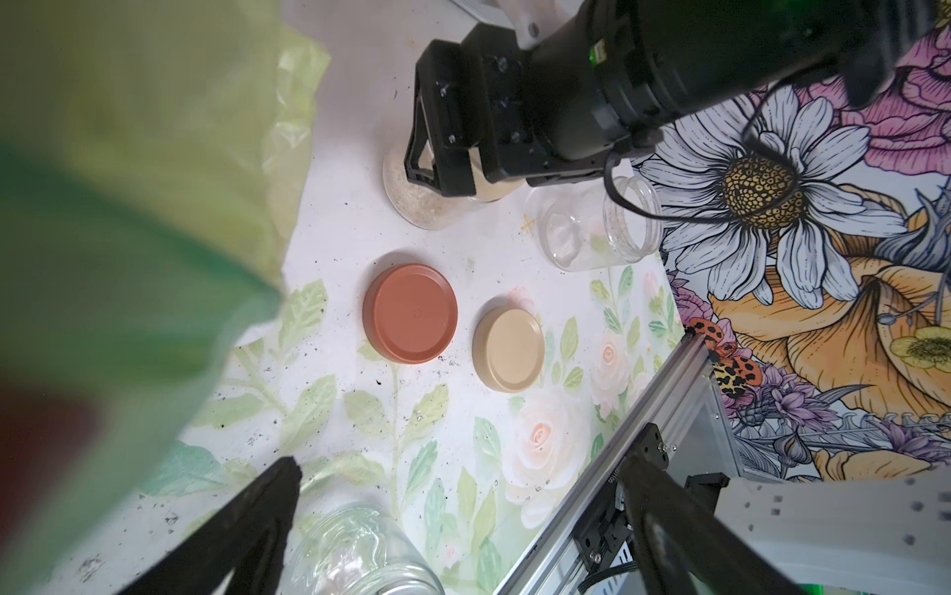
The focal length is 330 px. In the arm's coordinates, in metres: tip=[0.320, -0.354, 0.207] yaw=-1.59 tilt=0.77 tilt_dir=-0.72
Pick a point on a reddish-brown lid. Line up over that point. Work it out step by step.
Reddish-brown lid: at (410, 313)
Where the gripper would land: (333, 377)
Error right in the picture ~ 0.057 m
Error up in the picture ~ 0.047 m
Picture right, in the arm's axes = (cos(yaw), sin(yaw)) = (cos(-1.59), sin(-1.59)) = (-0.019, -1.000)
Picture up, in the arm's axes = (-sin(yaw), cos(yaw)) = (1.000, -0.019)
Move = error right * picture right + error up * picture up = 0.057 * (-0.019, -1.000) + 0.047 * (1.000, -0.019) = (0.046, -0.058) m
New position = tip + move = (0.320, -0.354) + (0.046, -0.058) = (0.366, -0.412) m
Length of the move = sqrt(0.046**2 + (-0.058)**2) = 0.074 m
Already lined up (within 0.02 m)? 0.074 >= 0.02, so no
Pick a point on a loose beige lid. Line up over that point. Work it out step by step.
Loose beige lid: at (509, 350)
Where the gripper would land: (333, 377)
Error right in the picture ~ 0.166 m
Error up in the picture ~ 0.012 m
Picture right, in the arm's axes = (cos(yaw), sin(yaw)) = (cos(-1.59), sin(-1.59)) = (-0.019, -1.000)
Picture up, in the arm's axes = (-sin(yaw), cos(yaw)) = (1.000, -0.019)
Move = error right * picture right + error up * picture up = 0.166 * (-0.019, -1.000) + 0.012 * (1.000, -0.019) = (0.009, -0.166) m
New position = tip + move = (0.320, -0.354) + (0.009, -0.166) = (0.329, -0.520) m
Length of the move = sqrt(0.009**2 + (-0.166)**2) = 0.166 m
Already lined up (within 0.02 m)? 0.166 >= 0.02, so no
